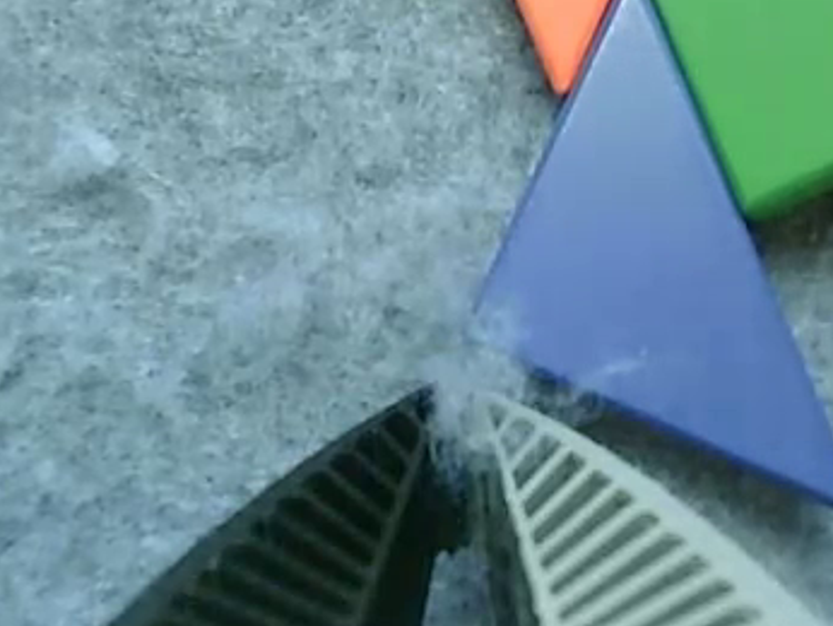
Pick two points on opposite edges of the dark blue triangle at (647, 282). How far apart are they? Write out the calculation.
True span ≈ 3.0 cm
Endpoints: (502, 344), (750, 239)
Span in pixels = √((750 - 502)² + (344 - 239)²) = 269 px
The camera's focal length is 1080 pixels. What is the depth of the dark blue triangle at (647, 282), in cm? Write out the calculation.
Distance = focal length · true span / span in pixels = 1080 · 3.0 / 269 = 12.0 cm
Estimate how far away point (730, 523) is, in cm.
12.9
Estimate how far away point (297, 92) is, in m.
0.14
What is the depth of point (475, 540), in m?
0.12
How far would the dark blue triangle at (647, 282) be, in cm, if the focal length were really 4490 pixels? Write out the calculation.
Distance = focal length · true span / span in pixels = 4490 · 3.0 / 269 = 50.1 cm
